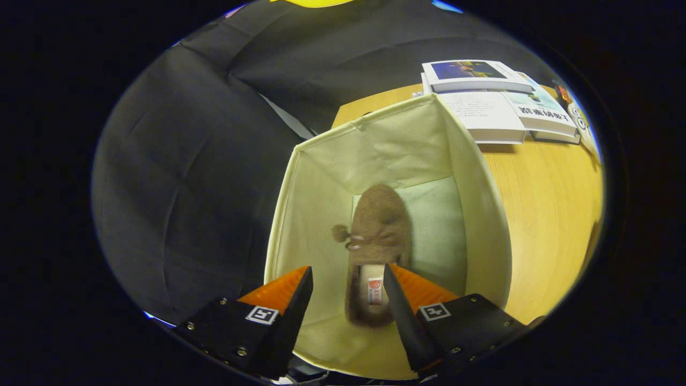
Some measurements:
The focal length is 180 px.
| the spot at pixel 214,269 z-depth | 50.7 cm |
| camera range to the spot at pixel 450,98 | 23.1 cm |
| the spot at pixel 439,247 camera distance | 22.7 cm |
